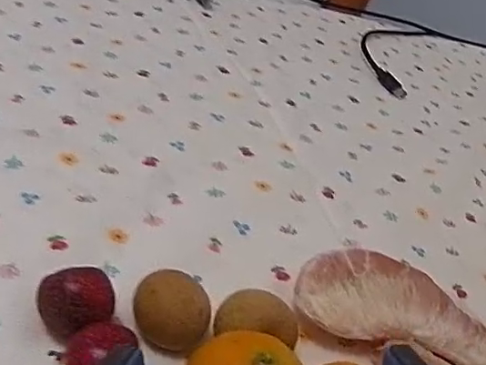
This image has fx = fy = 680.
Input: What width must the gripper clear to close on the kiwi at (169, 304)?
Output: 25 mm
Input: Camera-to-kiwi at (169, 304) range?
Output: 207 mm
